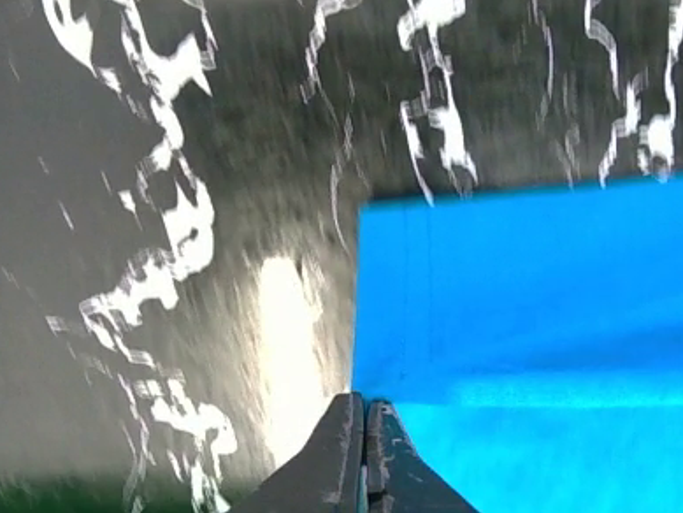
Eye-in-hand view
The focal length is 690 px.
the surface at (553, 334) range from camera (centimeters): 16.9
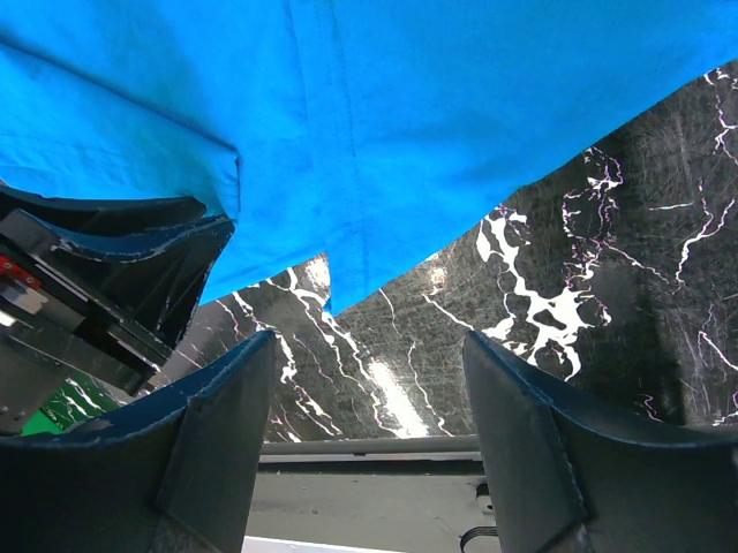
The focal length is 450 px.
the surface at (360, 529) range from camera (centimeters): 44.0
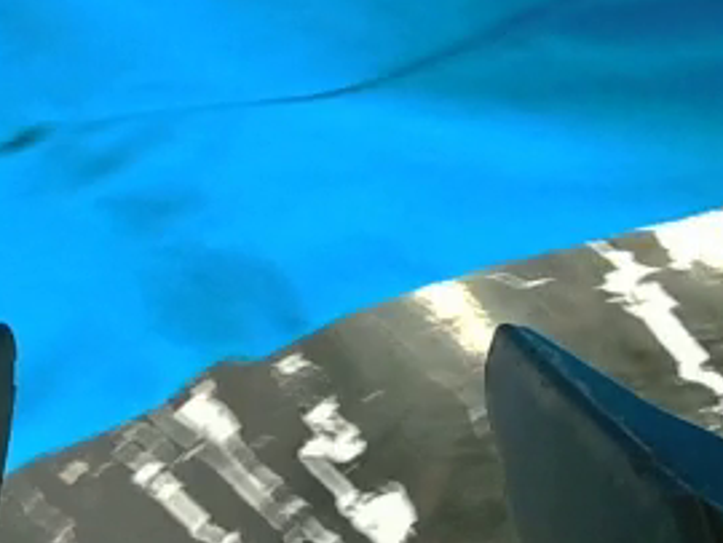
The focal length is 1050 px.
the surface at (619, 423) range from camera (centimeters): 11.0
